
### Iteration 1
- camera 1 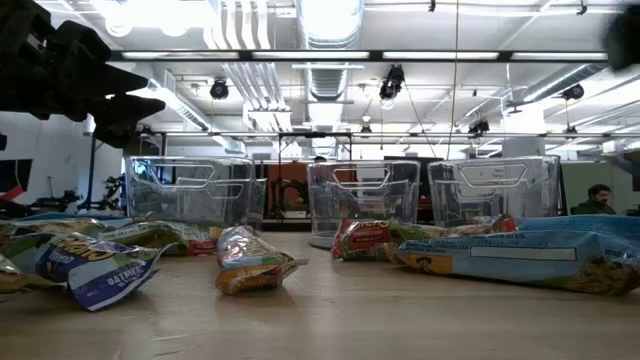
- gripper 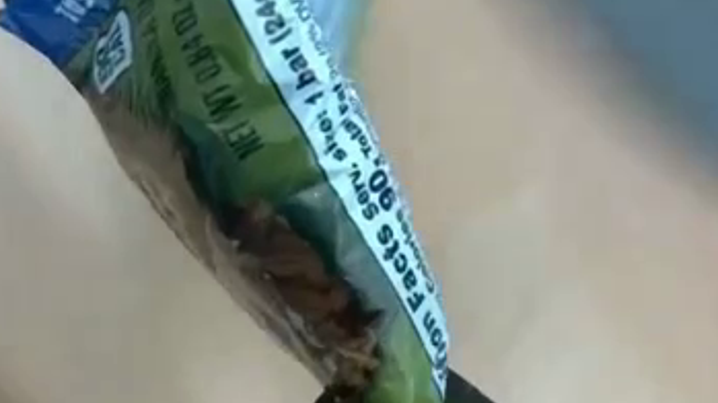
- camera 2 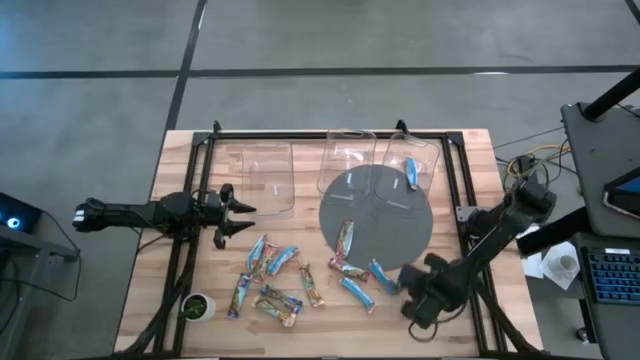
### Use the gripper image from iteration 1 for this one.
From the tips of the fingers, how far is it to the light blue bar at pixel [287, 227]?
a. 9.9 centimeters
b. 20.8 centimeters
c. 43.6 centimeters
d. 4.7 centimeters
d. 4.7 centimeters

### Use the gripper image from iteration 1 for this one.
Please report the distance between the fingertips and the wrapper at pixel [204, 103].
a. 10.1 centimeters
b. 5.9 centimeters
b. 5.9 centimeters


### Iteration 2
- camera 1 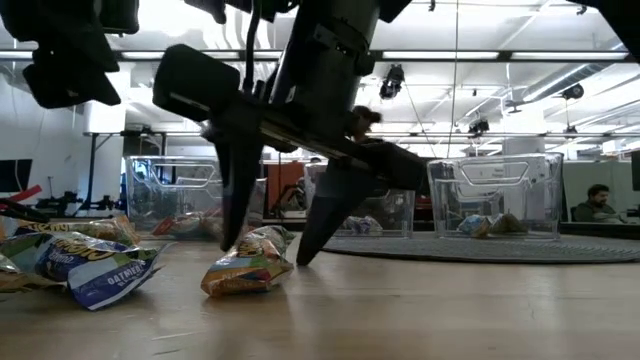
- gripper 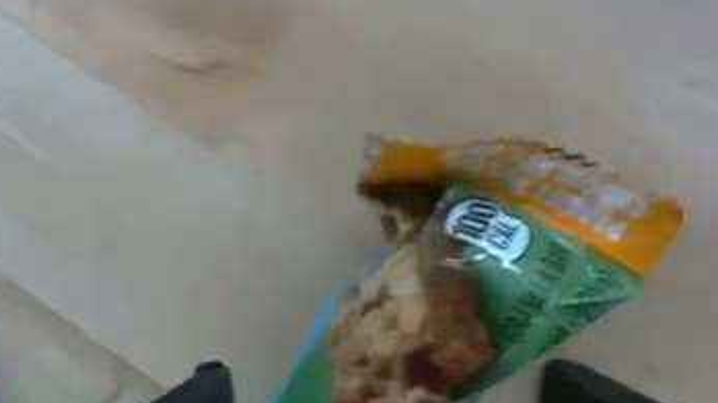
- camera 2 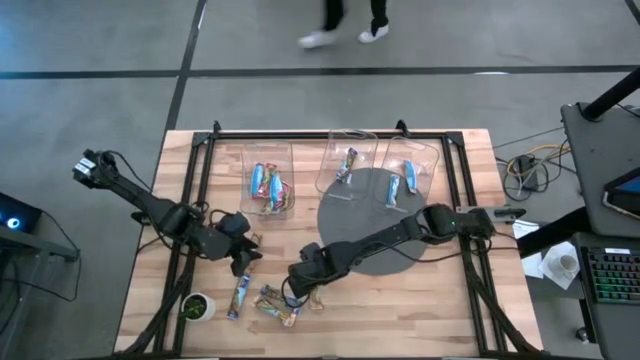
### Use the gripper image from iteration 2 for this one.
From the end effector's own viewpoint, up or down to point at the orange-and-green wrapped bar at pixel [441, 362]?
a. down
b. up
b. up

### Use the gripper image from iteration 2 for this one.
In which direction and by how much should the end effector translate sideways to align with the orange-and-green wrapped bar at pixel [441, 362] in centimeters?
0.1 centimeters right

